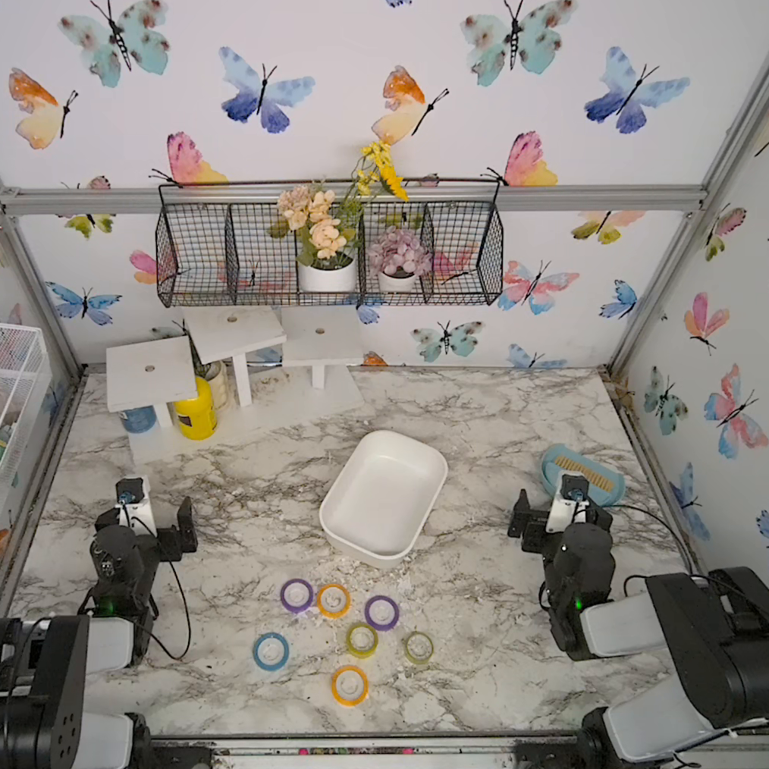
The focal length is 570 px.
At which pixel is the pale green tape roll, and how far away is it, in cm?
(419, 645), 86.4 cm
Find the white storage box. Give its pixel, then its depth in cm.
(382, 501), 102.2 cm
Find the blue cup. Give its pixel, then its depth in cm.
(142, 419), 107.7 cm
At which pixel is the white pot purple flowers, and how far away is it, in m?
(400, 255), 0.889 m
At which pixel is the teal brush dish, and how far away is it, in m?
(605, 484), 1.039 m
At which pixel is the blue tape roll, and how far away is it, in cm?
(257, 659), 85.0 cm
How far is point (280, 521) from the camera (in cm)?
100.3
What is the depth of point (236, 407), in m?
1.15
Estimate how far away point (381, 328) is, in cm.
119.8
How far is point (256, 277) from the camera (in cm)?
113.3
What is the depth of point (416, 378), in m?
1.23
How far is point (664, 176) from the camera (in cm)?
94.7
